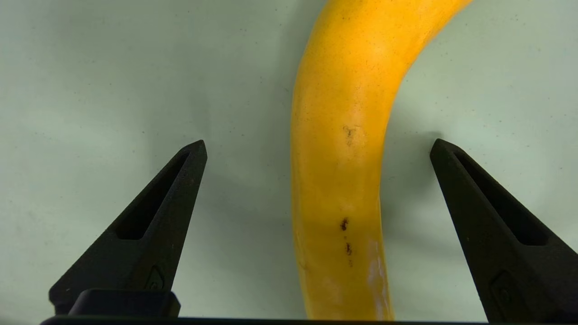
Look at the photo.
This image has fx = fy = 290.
(1) What's the depth of the spot at pixel x=62, y=150 in this frame?
Options: 4 inches | 8 inches | 5 inches | 11 inches
Solution: 5 inches
(2) What distance is the spot at pixel x=449, y=197 from the camera at?
Options: 4 inches | 7 inches
Solution: 4 inches
(3) Along the viewing direction, how far away is the spot at pixel x=257, y=58?
Options: 3 inches | 5 inches
Solution: 5 inches
(4) How much is the distance from the spot at pixel x=62, y=150 to the spot at pixel x=257, y=58?
Options: 7 inches | 4 inches
Solution: 4 inches
